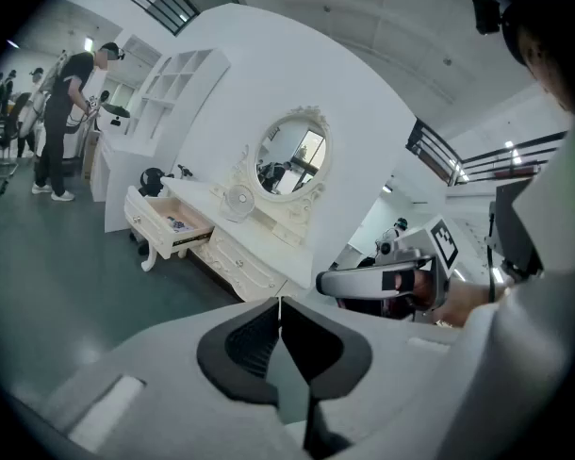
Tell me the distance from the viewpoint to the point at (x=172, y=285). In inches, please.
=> 35.1 in
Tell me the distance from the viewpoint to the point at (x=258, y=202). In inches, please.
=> 37.8 in
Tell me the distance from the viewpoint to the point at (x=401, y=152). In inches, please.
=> 30.3 in
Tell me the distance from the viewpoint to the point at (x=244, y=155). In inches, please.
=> 36.8 in
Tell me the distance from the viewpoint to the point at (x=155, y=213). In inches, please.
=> 16.4 in
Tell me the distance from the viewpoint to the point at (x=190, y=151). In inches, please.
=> 41.6 in
